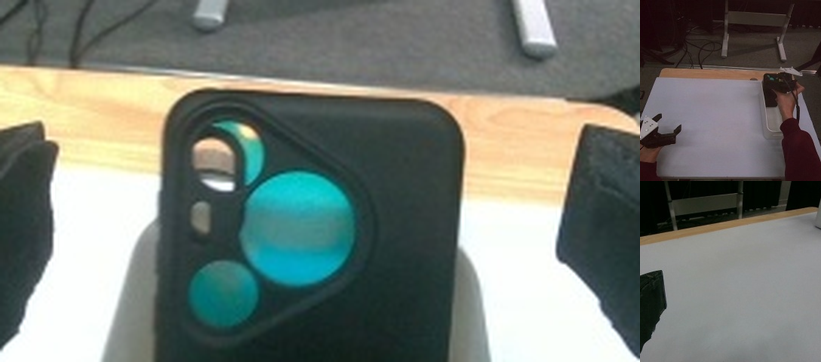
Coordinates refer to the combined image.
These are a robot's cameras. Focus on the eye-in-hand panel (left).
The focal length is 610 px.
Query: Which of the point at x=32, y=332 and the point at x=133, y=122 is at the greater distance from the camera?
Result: point at x=133, y=122
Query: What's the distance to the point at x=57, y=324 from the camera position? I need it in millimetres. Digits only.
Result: 249
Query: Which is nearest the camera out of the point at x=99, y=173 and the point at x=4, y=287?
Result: point at x=4, y=287
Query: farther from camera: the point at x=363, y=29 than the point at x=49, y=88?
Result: yes
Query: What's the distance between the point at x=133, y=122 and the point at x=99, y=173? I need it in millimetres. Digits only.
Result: 59
